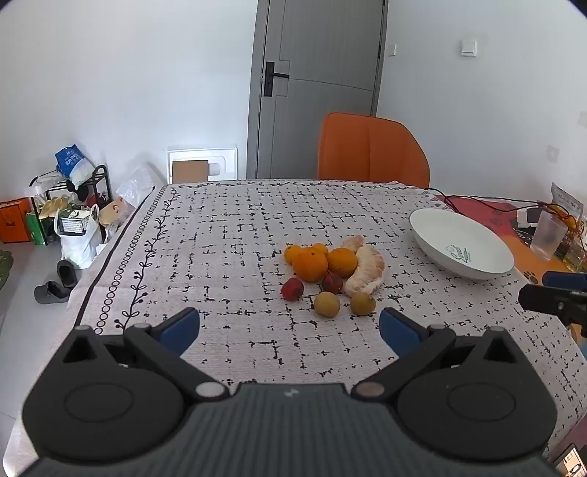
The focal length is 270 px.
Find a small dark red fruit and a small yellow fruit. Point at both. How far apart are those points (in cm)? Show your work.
Small dark red fruit: at (292, 290), depth ≈ 29.0 cm
Small yellow fruit: at (327, 305), depth ≈ 27.5 cm
Difference across the image ≈ 3.8 cm
Depth difference = 29.0 − 27.5 = 1.5 cm
Total distance = √(difference across the image² + depth difference²) = √(3.8² + 1.5²) = 4.1 cm
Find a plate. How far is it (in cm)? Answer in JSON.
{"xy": [457, 242], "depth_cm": 43.5}
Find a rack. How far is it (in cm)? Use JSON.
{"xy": [98, 176], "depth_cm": 142.8}
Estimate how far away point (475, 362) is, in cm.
6.2
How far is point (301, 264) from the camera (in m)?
0.317
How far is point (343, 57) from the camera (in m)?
1.471
